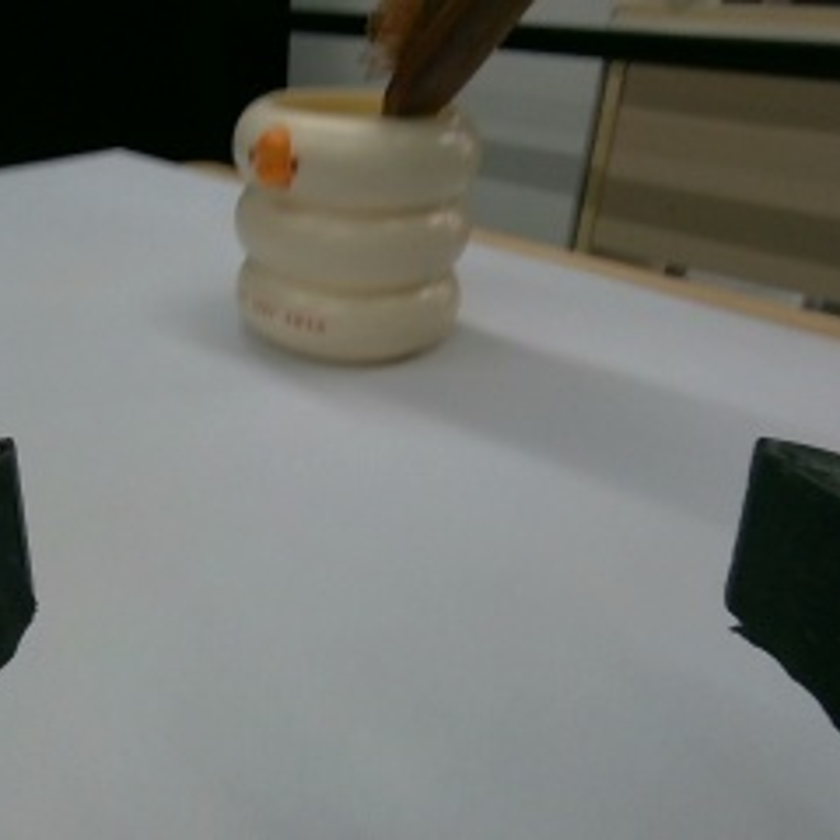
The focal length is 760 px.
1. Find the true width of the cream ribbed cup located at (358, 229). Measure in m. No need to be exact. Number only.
0.10
